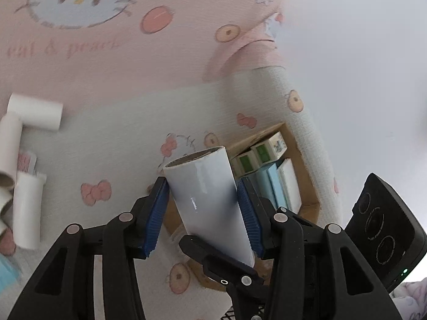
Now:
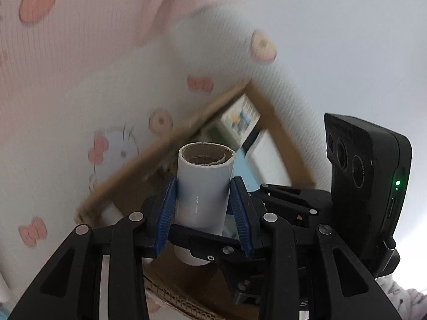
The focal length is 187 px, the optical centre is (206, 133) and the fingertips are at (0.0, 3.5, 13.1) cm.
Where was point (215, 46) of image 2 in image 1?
[263, 95]
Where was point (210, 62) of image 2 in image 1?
[258, 106]
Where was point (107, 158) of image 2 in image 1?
[174, 154]
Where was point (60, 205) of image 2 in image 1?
[131, 178]
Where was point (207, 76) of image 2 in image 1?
[253, 116]
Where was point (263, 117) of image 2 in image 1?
[289, 149]
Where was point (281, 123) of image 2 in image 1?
[301, 154]
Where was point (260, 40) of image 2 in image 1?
[294, 97]
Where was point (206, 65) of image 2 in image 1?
[254, 108]
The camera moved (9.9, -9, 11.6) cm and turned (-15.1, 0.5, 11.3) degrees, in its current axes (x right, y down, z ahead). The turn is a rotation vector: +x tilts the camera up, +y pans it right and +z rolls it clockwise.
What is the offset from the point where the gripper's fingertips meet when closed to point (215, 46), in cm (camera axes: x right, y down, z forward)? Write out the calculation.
Match in image 1: (263, 95)
Lens distortion: too large to triangulate
Estimated depth: about 30.4 cm
Right of the camera: about 1.5 cm
Down from the camera: about -15.4 cm
From the fingertips = (right, down, depth) - fingertips = (1.5, -15.4, 30.4) - (0.0, 3.5, 13.1) = (1.5, -18.9, 17.3) cm
Between the fingers? no
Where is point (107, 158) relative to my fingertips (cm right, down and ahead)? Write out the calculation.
Match in image 1: (174, 154)
Lens distortion: too large to triangulate
Estimated depth: about 29.4 cm
Right of the camera: about -17.3 cm
Down from the camera: about 4.3 cm
From the fingertips = (right, down, depth) - fingertips = (-17.3, 4.3, 29.4) - (0.0, 3.5, 13.1) = (-17.3, 0.8, 16.3) cm
Between the fingers? no
